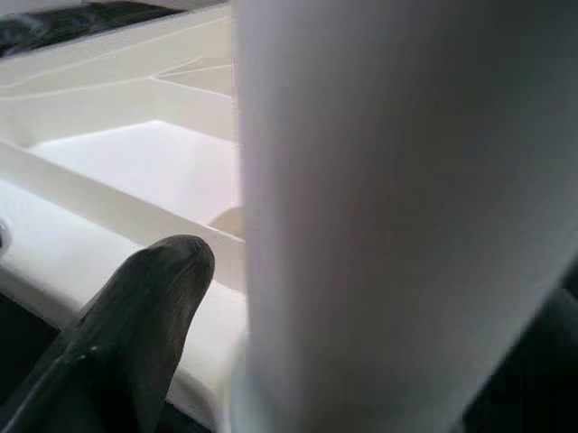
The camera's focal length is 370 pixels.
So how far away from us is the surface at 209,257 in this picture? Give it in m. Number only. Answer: 0.094
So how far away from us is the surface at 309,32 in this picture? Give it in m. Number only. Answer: 0.082
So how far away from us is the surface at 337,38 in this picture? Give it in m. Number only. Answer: 0.067
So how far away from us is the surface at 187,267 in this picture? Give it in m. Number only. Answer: 0.078
